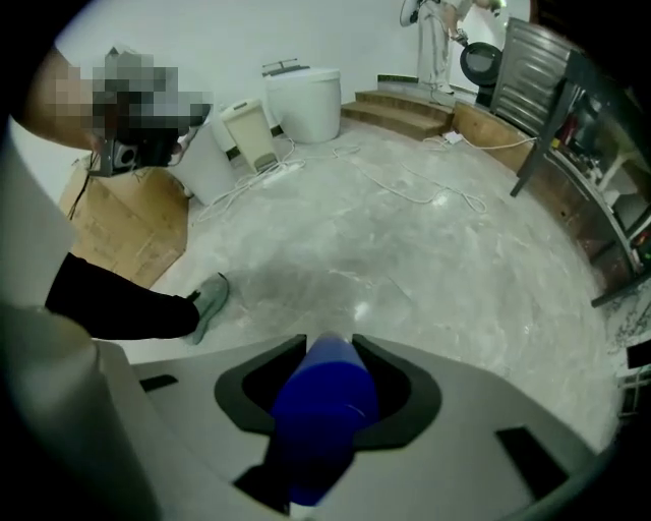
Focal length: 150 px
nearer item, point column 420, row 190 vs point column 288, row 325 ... point column 288, row 325
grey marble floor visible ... yes
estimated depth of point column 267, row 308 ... 43.5 centimetres
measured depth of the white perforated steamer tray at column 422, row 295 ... not visible
